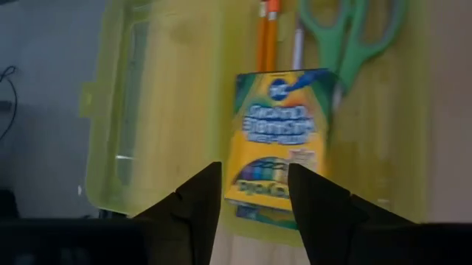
[request] Moving the green-handled scissors @ (x=361, y=51) which way, left or right, would make it less off-centre in the picture?
[reply] Left.
[request] For someone behind the camera facing the same way, is the green-handled scissors @ (x=361, y=51) on their right-hand side?
[reply] Yes.
